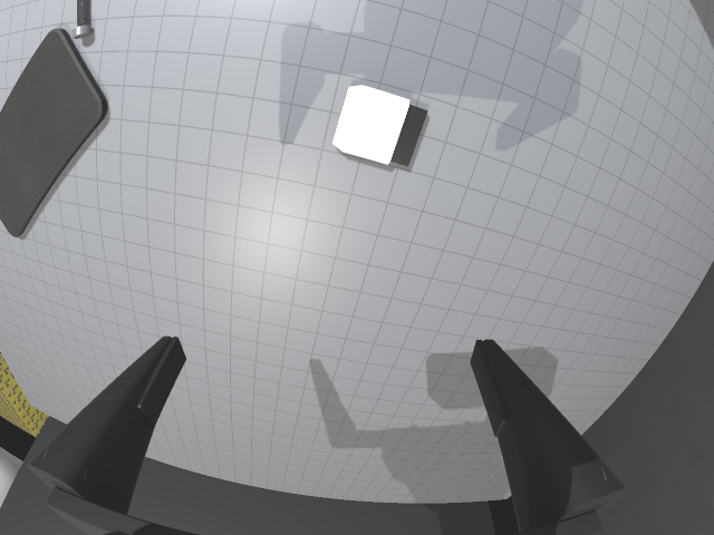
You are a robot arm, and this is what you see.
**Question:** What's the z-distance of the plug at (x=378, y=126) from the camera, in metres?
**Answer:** About 0.161 m.

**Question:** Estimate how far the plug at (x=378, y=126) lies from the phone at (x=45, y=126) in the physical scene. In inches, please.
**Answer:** About 8.4 in.

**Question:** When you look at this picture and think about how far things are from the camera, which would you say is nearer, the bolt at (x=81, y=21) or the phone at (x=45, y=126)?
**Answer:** The bolt.

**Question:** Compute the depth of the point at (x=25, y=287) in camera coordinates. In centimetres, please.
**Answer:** About 22.0 cm.

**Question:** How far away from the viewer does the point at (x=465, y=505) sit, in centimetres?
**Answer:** About 47.6 cm.

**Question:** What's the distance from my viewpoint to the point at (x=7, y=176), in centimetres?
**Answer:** About 15.9 cm.

